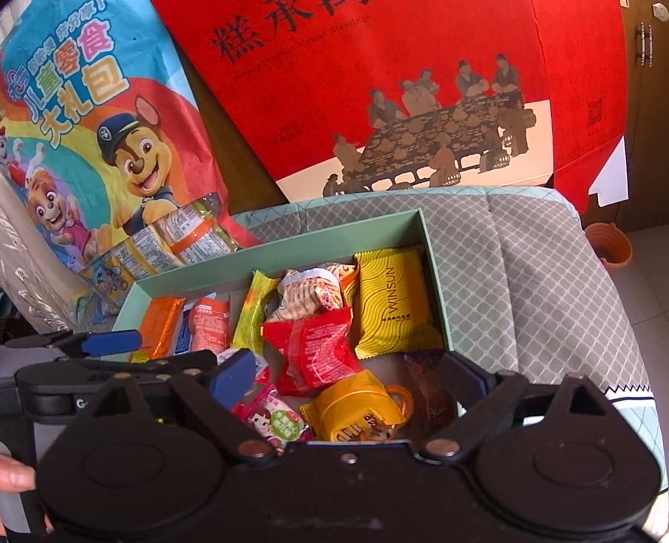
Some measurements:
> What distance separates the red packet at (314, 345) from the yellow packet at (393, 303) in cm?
Straight-line distance, the red packet at (314, 345) to the yellow packet at (393, 303): 7.6 cm.
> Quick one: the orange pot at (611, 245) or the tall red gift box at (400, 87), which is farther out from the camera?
Checking the tall red gift box at (400, 87) against the orange pot at (611, 245), the farther from the camera turns out to be the orange pot.
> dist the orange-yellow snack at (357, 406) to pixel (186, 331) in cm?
The vector from the orange-yellow snack at (357, 406) to pixel (186, 331) has a length of 23.6 cm.
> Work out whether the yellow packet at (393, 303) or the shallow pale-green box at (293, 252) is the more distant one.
As for the yellow packet at (393, 303) and the shallow pale-green box at (293, 252), the farther away is the shallow pale-green box.
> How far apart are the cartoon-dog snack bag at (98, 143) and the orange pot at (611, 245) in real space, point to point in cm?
A straight line from the cartoon-dog snack bag at (98, 143) to the orange pot at (611, 245) would be 115.3 cm long.
